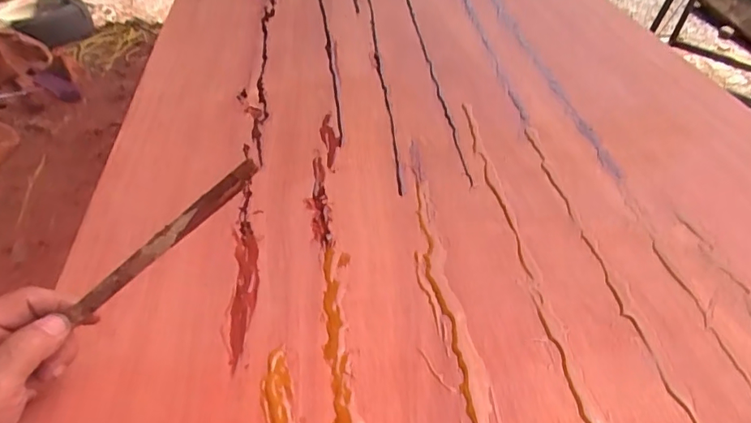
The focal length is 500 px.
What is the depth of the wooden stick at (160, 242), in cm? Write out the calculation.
Edge pixels: (69, 320), (256, 164)
True span ≈ 15.9 cm
Span in the image = √((256 - 69)² + (320 - 164)²) = 244 px
Depth = focal length · true span / span in the image = 500 · 15.9 / 244 = 32.6 cm
